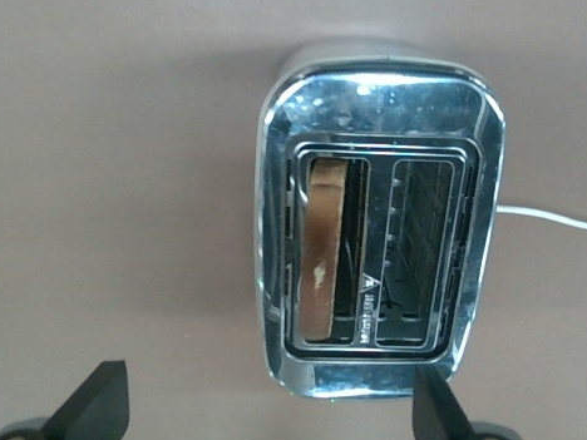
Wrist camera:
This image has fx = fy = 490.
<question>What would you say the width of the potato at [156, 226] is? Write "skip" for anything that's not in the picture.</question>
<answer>skip</answer>
